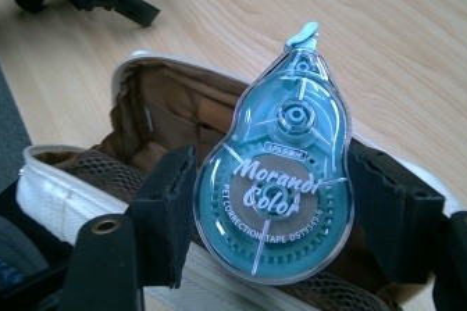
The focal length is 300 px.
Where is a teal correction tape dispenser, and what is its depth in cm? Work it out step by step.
Location: (273, 199)
Endpoints: (271, 66), (275, 283)
Size in pixels = √((275 − 271)² + (283 − 66)²) = 217 px
Real size ≈ 6.4 cm
Depth = focal length × real size ÷ size in pixels = 300 × 6.4 ÷ 217 = 8.8 cm
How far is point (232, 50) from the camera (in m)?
0.309
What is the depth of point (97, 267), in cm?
5.3
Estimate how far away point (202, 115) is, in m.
0.177
